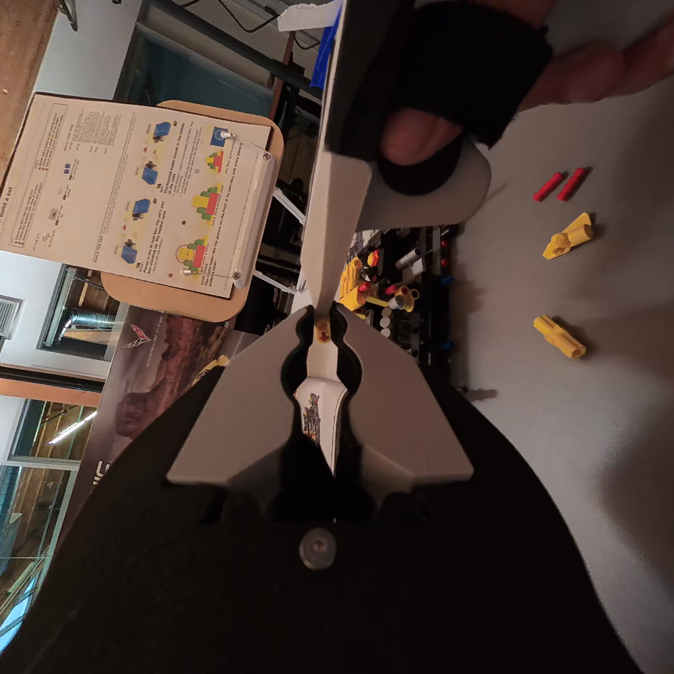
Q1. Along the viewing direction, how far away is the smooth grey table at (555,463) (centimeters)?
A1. Somewhere near 13.8 cm.

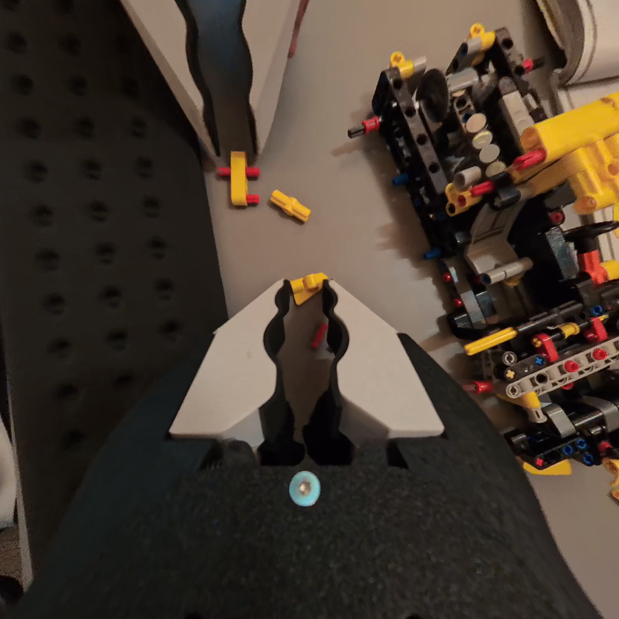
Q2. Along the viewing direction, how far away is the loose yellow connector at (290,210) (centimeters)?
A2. Somewhere near 15.1 cm.

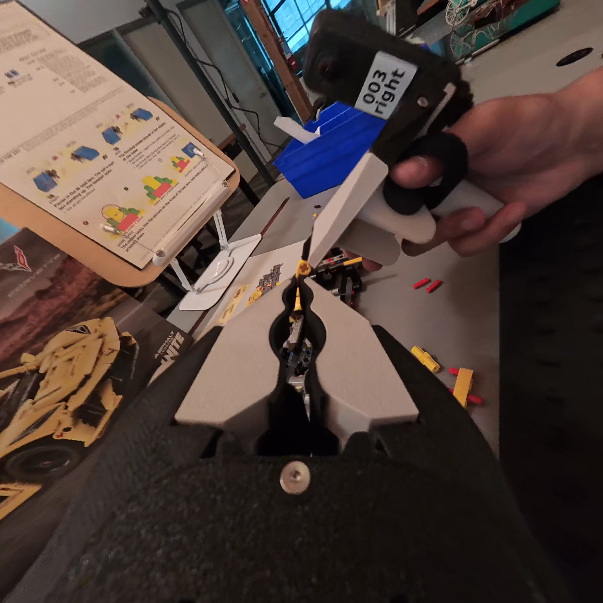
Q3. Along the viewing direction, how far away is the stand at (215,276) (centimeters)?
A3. Somewhere near 57.9 cm.

